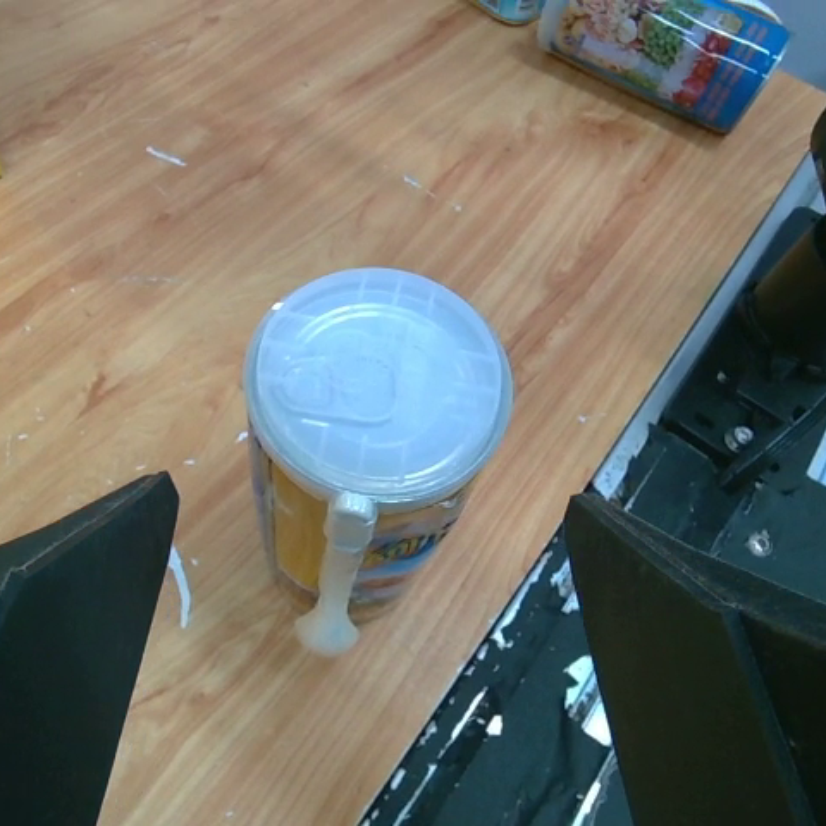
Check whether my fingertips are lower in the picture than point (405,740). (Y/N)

N.

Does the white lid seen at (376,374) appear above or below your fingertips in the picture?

In the picture, the white lid seen at (376,374) is above the fingertips.

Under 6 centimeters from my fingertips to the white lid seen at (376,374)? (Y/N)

Y

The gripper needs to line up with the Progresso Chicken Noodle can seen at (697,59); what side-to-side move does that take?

For the Progresso Chicken Noodle can seen at (697,59): 19.2 centimeters to the right.

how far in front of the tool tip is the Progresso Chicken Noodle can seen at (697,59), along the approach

Around 35.4 centimeters forward.

